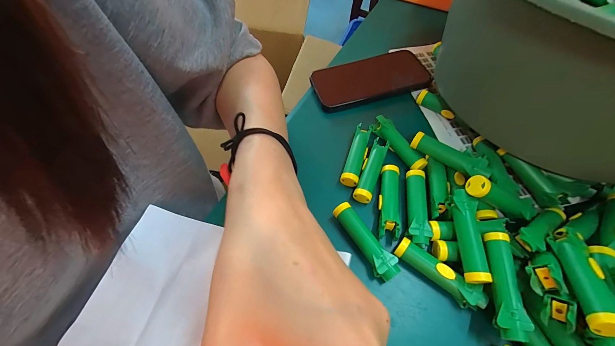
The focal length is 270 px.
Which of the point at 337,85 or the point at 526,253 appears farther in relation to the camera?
the point at 337,85

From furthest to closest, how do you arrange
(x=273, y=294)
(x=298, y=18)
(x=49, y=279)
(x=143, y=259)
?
(x=298, y=18) → (x=143, y=259) → (x=49, y=279) → (x=273, y=294)

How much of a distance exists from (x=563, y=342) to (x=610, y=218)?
0.418 ft

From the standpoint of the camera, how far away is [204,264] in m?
0.261

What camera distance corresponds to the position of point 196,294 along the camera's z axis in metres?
0.245

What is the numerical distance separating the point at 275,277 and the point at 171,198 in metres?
0.233

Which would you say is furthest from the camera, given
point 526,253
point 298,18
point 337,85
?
point 298,18

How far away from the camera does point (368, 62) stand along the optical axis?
1.315 ft

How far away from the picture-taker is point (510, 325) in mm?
202

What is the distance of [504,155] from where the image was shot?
0.288 m

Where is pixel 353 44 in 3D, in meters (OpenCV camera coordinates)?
(0.083, -0.232, 0.489)

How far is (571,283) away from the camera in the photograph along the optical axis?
0.202 m

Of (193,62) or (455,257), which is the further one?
(455,257)

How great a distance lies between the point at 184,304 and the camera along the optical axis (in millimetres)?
241

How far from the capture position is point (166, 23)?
20.2 cm

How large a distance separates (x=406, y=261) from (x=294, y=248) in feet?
0.578

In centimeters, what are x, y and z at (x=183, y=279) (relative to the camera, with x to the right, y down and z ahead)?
(-11.7, 9.9, 25.3)

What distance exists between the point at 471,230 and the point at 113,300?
1.072 feet

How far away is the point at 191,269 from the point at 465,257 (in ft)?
0.836

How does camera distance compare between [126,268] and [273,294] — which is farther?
[126,268]

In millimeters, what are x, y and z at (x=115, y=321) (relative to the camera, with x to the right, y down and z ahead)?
(-167, 128, 234)

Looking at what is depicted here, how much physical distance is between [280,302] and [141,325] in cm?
20.5

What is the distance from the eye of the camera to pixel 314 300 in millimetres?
104
